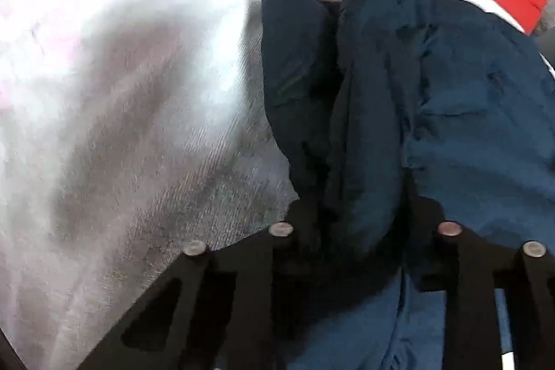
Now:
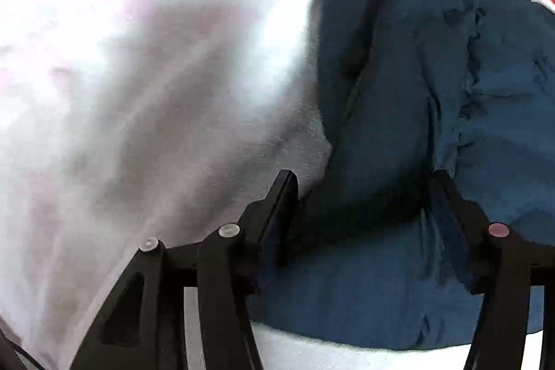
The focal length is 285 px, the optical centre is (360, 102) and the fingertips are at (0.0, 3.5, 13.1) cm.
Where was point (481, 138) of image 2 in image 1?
[435, 161]
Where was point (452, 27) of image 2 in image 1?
[405, 44]
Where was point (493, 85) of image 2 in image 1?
[445, 103]
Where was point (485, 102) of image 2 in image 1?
[435, 122]
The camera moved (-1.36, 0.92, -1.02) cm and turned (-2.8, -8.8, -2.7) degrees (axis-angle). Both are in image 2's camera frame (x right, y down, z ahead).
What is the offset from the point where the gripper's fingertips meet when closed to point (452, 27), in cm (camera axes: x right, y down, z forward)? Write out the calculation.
In image 1: (405, 44)
Lens distortion: too large to triangulate
Depth ≈ 17.0 cm
Right of the camera ≈ 5.9 cm
Down from the camera ≈ -4.8 cm
Offset = (right, down, depth) − fingertips = (5.9, -4.8, 17.0) − (0.0, 3.5, 13.1) = (5.9, -8.3, 3.9) cm
Between the fingers? no
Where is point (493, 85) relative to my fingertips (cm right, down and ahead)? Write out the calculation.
In image 1: (445, 103)
Lens distortion: too large to triangulate
Depth ≈ 17.3 cm
Right of the camera ≈ 8.8 cm
Down from the camera ≈ -1.2 cm
Offset = (right, down, depth) − fingertips = (8.8, -1.2, 17.3) − (0.0, 3.5, 13.1) = (8.8, -4.7, 4.2) cm
Between the fingers? no
